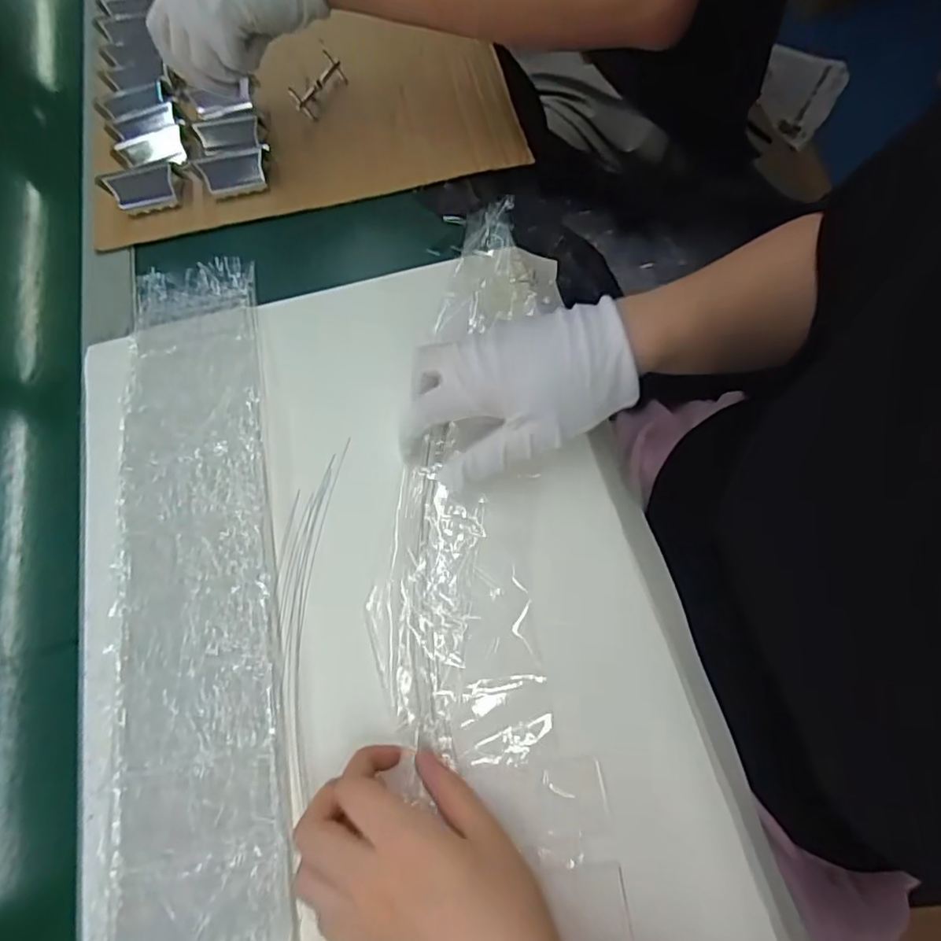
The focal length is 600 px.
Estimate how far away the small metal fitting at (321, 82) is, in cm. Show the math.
Edges: (339, 59), (297, 110)
True span ≈ 5.6 cm
Span in pixels = √((339 - 297)² + (110 - 59)²) = 66 px
Distance from the camera = focal length · true span / span in pixels = 600 · 5.6 / 66 = 50.9 cm
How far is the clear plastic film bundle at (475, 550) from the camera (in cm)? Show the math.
Edges: (478, 211), (471, 767)
True span ≈ 36.9 cm
Span in pixels = √((478 - 471)² + (767 - 211)²) = 556 px
Distance from the camera = focal length · true span / span in pixels = 600 · 36.9 / 556 = 39.8 cm
